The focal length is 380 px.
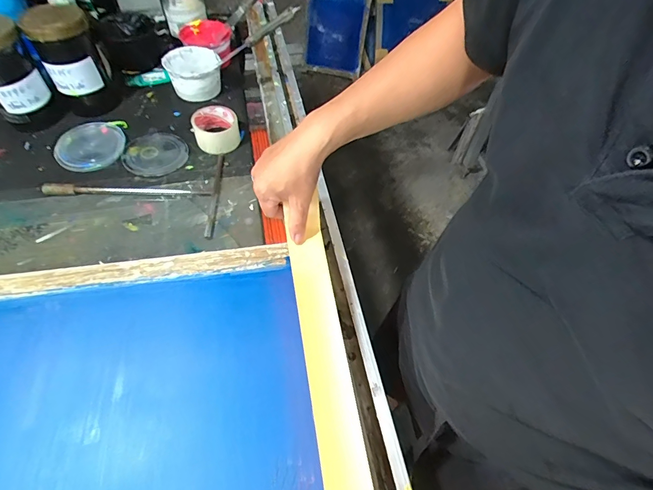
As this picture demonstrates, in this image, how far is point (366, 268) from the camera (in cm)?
156.6

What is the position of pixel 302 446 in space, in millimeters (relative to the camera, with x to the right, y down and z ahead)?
(-25, 212, 402)

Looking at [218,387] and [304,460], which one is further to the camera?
[218,387]

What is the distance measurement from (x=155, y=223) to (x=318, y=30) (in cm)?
199.1

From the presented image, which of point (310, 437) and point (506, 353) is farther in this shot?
point (310, 437)

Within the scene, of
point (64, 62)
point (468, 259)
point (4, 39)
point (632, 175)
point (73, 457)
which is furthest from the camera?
point (64, 62)

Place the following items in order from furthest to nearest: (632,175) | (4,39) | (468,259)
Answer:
(4,39)
(468,259)
(632,175)

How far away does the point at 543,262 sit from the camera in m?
0.24

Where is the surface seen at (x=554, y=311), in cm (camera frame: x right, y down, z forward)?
(14.2, 4.1, 23.8)

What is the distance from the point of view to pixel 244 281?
0.52 meters

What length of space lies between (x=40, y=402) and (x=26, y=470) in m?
0.07

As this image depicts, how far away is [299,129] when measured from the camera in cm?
46.9

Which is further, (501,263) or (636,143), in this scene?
(501,263)

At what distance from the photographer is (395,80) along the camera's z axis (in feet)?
1.41

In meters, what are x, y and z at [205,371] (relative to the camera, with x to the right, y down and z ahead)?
(-0.141, 0.147, 0.445)

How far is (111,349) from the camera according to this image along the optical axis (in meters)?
0.45

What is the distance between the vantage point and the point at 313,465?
394 millimetres

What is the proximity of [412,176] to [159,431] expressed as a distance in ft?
5.63

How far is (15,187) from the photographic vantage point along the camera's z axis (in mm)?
657

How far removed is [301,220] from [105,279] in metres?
0.27

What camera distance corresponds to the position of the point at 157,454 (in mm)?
392

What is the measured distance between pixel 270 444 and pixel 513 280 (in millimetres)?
299

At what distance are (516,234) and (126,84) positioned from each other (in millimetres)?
865
